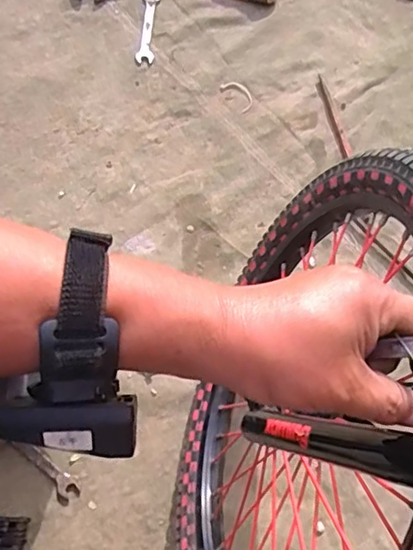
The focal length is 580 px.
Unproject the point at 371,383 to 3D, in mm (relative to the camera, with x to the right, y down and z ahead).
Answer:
(84, 55, 295)

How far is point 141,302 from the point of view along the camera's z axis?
273mm

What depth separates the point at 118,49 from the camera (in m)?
0.939

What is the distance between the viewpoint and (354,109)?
3.102 feet

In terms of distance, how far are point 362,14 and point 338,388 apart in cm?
91.5

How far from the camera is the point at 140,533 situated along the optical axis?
720 mm

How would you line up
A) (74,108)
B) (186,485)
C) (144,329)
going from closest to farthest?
(144,329) < (186,485) < (74,108)

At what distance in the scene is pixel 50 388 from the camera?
29.3cm

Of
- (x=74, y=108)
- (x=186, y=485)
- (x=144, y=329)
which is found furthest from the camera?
(x=74, y=108)

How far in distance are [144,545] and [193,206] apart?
0.462 m

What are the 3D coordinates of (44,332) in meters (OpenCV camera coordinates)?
(-0.073, 0.026, 0.265)

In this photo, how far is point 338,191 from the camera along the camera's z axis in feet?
1.874

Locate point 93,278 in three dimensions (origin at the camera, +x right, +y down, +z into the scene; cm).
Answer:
(-5.2, 0.2, 27.1)

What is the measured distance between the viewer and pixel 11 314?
0.260m

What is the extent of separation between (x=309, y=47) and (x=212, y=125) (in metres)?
0.226

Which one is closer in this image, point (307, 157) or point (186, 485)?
point (186, 485)

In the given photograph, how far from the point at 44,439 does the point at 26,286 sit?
0.085 meters

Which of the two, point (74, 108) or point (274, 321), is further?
point (74, 108)

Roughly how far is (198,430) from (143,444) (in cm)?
8.1

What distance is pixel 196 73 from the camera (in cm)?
94.3

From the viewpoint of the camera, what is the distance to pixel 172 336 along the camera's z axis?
277 millimetres

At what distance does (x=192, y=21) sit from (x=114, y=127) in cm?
24.0

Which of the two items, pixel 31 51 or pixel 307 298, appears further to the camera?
pixel 31 51
